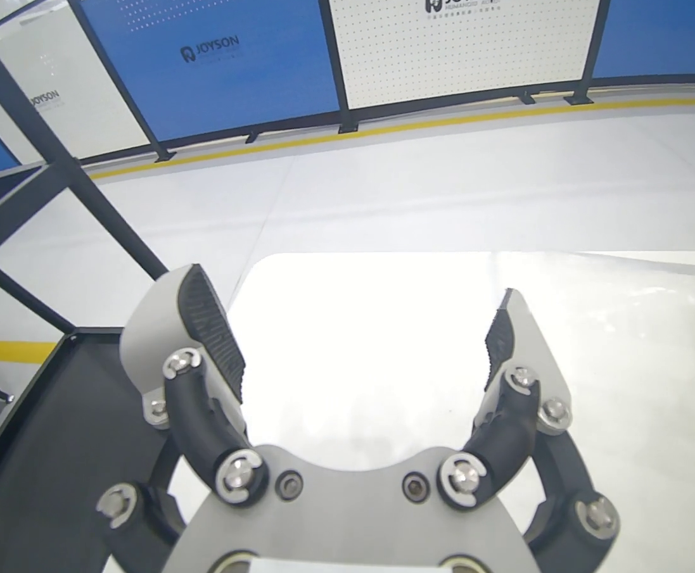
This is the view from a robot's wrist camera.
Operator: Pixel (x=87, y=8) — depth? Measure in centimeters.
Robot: 148.2
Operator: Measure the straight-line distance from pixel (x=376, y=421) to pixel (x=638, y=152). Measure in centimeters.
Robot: 189.9
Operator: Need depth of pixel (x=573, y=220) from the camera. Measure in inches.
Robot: 44.2
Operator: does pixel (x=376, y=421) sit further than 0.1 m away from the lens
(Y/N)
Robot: Y
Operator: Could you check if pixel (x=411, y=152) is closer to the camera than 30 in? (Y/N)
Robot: N
